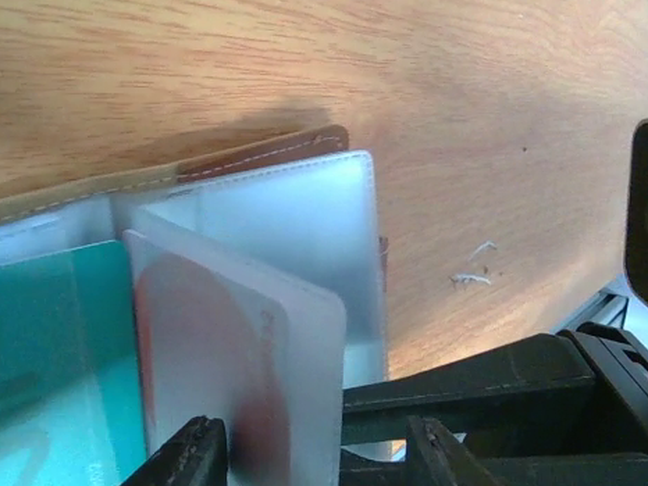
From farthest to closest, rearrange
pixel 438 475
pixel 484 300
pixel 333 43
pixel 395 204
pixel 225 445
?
pixel 484 300 > pixel 395 204 > pixel 333 43 > pixel 225 445 > pixel 438 475

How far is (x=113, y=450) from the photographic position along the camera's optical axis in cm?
11.3

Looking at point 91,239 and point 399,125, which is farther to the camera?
point 399,125

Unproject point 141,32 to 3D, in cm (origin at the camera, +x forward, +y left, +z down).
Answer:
(11.2, 3.8, -4.4)

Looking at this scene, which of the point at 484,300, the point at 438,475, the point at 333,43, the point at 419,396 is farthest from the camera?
the point at 484,300

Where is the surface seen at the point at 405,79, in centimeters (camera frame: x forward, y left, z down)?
(19.0, -2.8, -5.6)

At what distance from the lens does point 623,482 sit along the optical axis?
0.096 metres

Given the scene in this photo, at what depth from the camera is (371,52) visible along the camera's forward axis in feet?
0.566

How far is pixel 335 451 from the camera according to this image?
79mm

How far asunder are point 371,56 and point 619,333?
0.359ft

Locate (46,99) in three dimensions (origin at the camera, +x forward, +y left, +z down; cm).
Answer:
(10.0, 5.2, -2.7)

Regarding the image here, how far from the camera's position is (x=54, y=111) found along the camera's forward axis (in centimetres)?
10.2

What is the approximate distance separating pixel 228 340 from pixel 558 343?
3.59 inches

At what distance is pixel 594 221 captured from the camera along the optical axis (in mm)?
436

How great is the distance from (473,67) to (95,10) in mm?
164

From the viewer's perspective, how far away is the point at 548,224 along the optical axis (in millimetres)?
346

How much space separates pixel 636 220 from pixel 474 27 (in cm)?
13.1

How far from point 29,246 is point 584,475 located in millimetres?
107

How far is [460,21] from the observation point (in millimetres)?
212

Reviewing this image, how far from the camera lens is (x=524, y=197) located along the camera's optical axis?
30.3cm

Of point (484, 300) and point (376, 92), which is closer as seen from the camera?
point (376, 92)

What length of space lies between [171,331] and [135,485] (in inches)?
1.46

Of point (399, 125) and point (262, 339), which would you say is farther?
point (399, 125)
